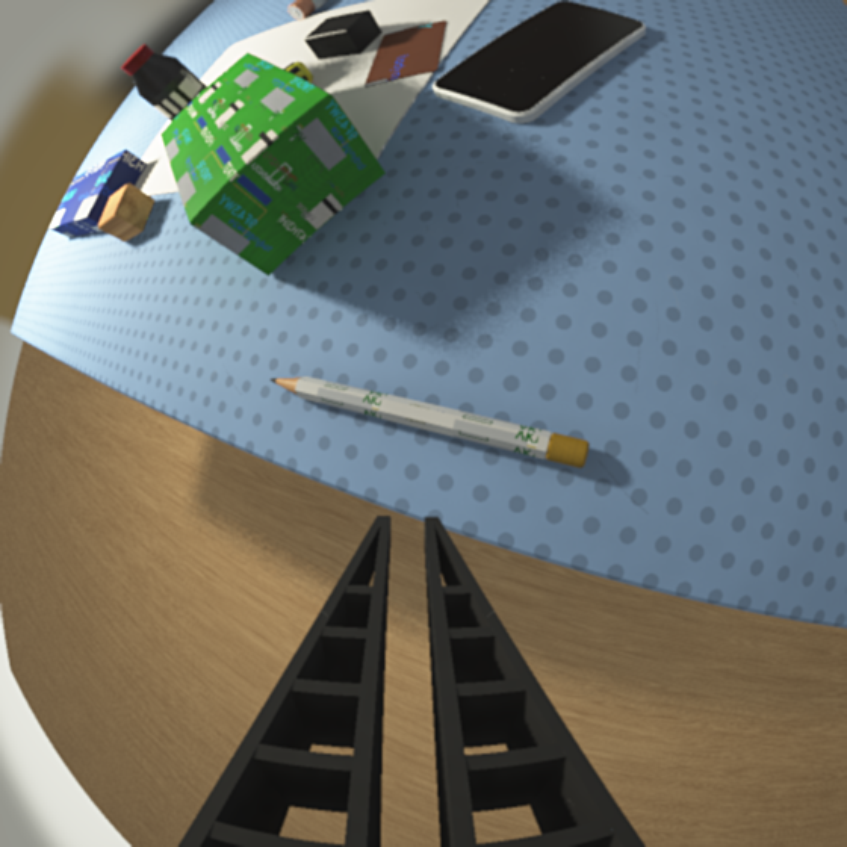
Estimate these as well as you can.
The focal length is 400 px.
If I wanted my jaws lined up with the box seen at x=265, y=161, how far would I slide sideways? For the box seen at x=265, y=161: 6 centimetres to the left.
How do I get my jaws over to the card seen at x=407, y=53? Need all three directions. It's 0 centimetres to the left, 24 centimetres up and 20 centimetres forward.
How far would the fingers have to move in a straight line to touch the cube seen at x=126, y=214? About 37 centimetres.
